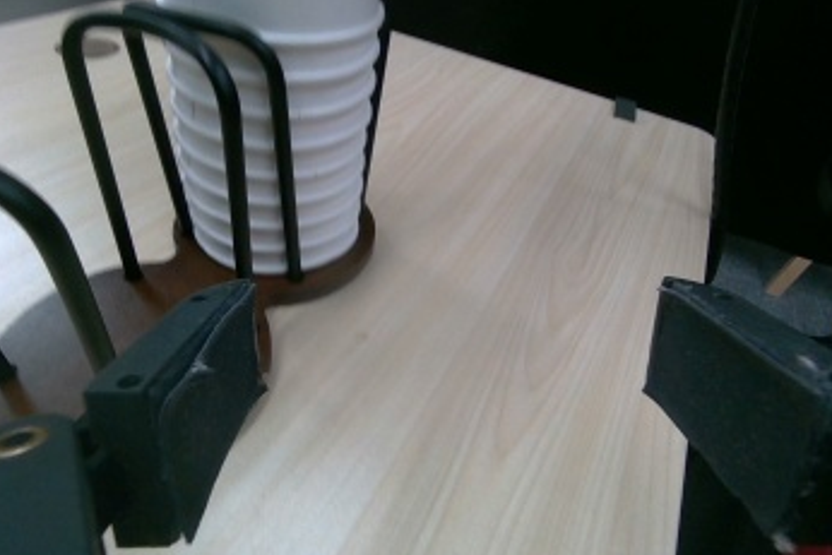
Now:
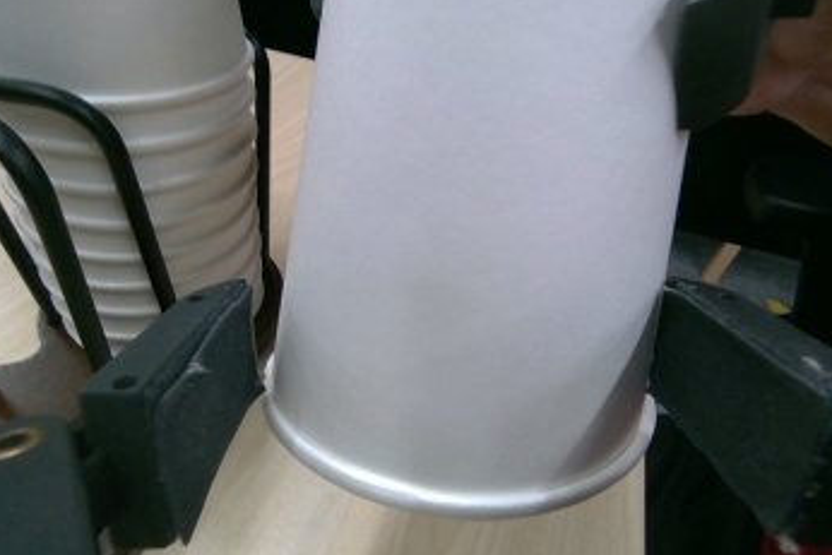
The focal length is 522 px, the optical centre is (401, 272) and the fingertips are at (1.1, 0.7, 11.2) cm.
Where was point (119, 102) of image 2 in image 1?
[284, 40]
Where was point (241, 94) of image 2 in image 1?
[371, 47]
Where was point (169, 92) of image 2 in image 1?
[323, 36]
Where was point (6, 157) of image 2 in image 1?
[212, 75]
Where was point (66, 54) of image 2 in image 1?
out of view
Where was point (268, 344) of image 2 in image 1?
[358, 270]
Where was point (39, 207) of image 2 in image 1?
[229, 123]
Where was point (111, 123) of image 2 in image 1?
[277, 58]
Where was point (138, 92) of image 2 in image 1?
[300, 33]
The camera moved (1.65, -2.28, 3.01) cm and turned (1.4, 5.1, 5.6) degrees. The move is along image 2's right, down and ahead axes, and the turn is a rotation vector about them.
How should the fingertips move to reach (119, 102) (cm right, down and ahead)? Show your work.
Same point in image 1: (284, 40)
Lens distortion: small
With the camera's turn undone = (284, 40) rotated by (-1.4, -5.1, -5.6) degrees = (214, 64)
Disparity in x = 214 - 119 = 95 px
Pixels from centre = 214 - 401 = -187 px
Depth = (focal length · move right - pixels from centre · move ahead) / disparity = (522 · 1.65 - (-187) · 3.01) / 95 = (861.3 - (-562.87)) / 95 = 1424.17 / 95 = 15.0 cm
Right of the camera ≈ -8.3 cm
Down from the camera ≈ -4.9 cm
Offset = (right, down, depth) - fingertips = (-8.3, -4.9, 15.0) - (1.1, 0.7, 11.2) = (-9.4, -5.6, 3.8) cm
If I closed now, would that point be between the fingertips? no
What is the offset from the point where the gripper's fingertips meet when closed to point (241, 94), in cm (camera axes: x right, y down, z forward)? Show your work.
Same point in image 1: (371, 47)
Lens distortion: small
With the camera's turn undone = (371, 47) rotated by (-1.4, -5.1, -5.6) degrees = (303, 66)
Disparity in x = 303 - 241 = 62 px
Pixels from centre = 303 - 401 = -98 px
Depth = (focal length · move right - pixels from centre · move ahead) / disparity = (522 · 1.65 - (-98) · 3.01) / 62 = (861.3 - (-294.98)) / 62 = 1156.28 / 62 = 18.6 cm
Right of the camera = (x - centre x) · depth / focal length = (241 - 401) · 18.6 / 522 = -5.7 cm
Down from the camera = (y - centre y) · depth / focal length = (94 - 272) · 18.6 / 522 = -6.3 cm
Offset = (right, down, depth) - fingertips = (-5.7, -6.3, 18.6) - (1.1, 0.7, 11.2) = (-6.8, -7.0, 7.4) cm
If I closed now, would that point be between the fingertips? no
